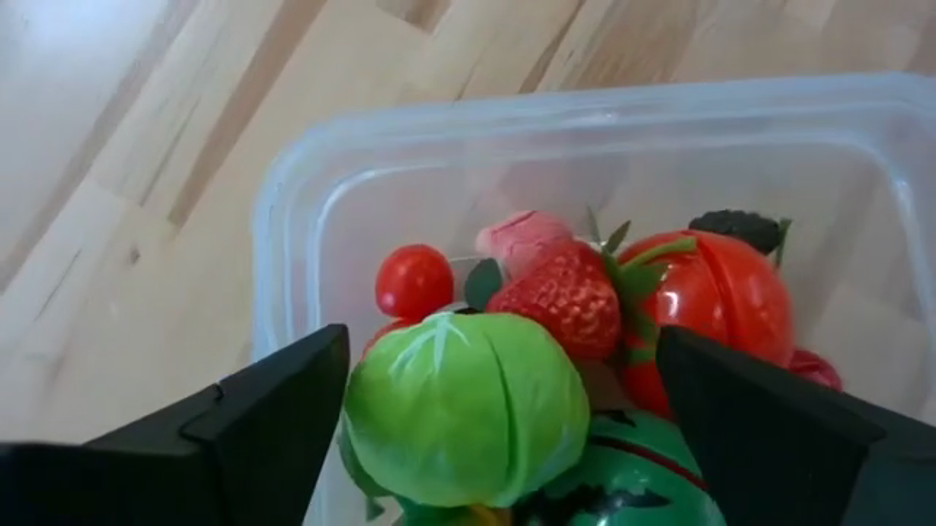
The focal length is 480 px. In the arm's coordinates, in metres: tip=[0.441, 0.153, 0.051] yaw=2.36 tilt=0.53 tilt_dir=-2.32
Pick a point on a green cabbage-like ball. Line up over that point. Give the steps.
Green cabbage-like ball: at (465, 399)
Where the gripper would land: (515, 350)
Offset right in the picture ≈ -0.011 m
Offset up in the picture ≈ -0.009 m
Picture right, in the arm's axes = (cos(yaw), sin(yaw)) = (cos(2.36), sin(2.36)) = (-0.710, 0.704)
Picture up, in the arm's axes = (-sin(yaw), cos(yaw)) = (-0.704, -0.710)
Move = offset right × picture right + offset up × picture up = -0.011 × (-0.710, 0.704) + (-0.009) × (-0.704, -0.710) = (0.014, -0.001) m
Goal = tip + move = (0.441, 0.153) + (0.014, -0.001) = (0.455, 0.152) m
Distance to move = √(0.014² + (-0.001)²) = 0.014 m
Lined up before moving (within 0.02 m)? 0.014 < 0.02, so yes
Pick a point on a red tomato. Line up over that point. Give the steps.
Red tomato: at (414, 291)
Where the gripper would land: (515, 350)
Offset right in the picture ≈ -0.028 m
Offset up in the picture ≈ 0.018 m
Picture right, in the arm's axes = (cos(yaw), sin(yaw)) = (cos(2.36), sin(2.36)) = (-0.710, 0.704)
Picture up, in the arm's axes = (-sin(yaw), cos(yaw)) = (-0.704, -0.710)
Move = offset right × picture right + offset up × picture up = -0.028 × (-0.710, 0.704) + 0.018 × (-0.704, -0.710) = (0.007, -0.032) m
Goal = tip + move = (0.441, 0.153) + (0.007, -0.032) = (0.448, 0.121) m
Distance to move = √(0.007² + (-0.032)²) = 0.033 m
Lined up before moving (within 0.02 m)? 0.033 ≥ 0.02, so no
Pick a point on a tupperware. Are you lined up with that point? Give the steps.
Tupperware: at (808, 151)
Where the gripper would land: (515, 350)
Offset right in the picture ≈ 0.116 m
Offset up in the picture ≈ 0.074 m
Picture right, in the arm's axes = (cos(yaw), sin(yaw)) = (cos(2.36), sin(2.36)) = (-0.710, 0.704)
Picture up, in the arm's axes = (-sin(yaw), cos(yaw)) = (-0.704, -0.710)
Move = offset right × picture right + offset up × picture up = 0.116 × (-0.710, 0.704) + 0.074 × (-0.704, -0.710) = (-0.134, 0.029) m
Goal = tip + move = (0.441, 0.153) + (-0.134, 0.029) = (0.307, 0.182) m
Distance to move = √((-0.134)² + 0.029²) = 0.137 m
Lined up (within 0.02 m)? 0.137 ≥ 0.02, so no
